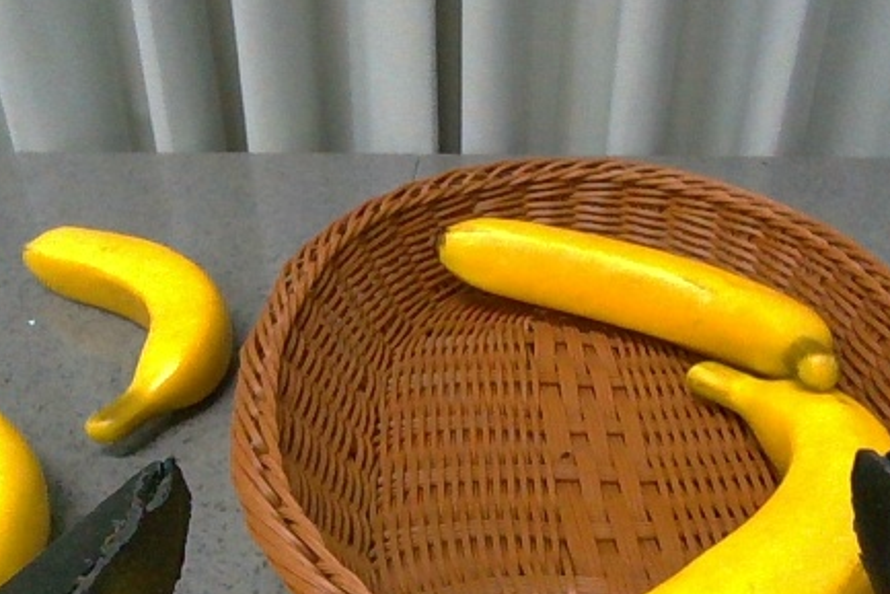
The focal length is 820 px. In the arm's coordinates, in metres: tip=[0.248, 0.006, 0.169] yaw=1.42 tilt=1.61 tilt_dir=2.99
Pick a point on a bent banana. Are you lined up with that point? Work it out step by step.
Bent banana: pixel (689, 303)
Going straight down, the gripper lands: below the image
Gap right in the image ≈ 0.102 m
Gap up in the image ≈ 0.238 m
Image right, in the arm's axes = (cos(yaw), sin(yaw)) = (cos(1.42), sin(1.42)) = (0.150, 0.989)
Image up, in the arm's axes = (-sin(yaw), cos(yaw)) = (-0.989, 0.150)
Move = gap right × image right + gap up × image up = 0.102 × (0.150, 0.989) + 0.238 × (-0.989, 0.150) = (-0.220, 0.137) m
Target = tip + move = (0.248, 0.006) + (-0.220, 0.137) = (0.028, 0.143) m
Distance to move = √((-0.220)² + 0.137²) = 0.259 m
Lined up (within 0.02 m)? 0.259 ≥ 0.02, so no
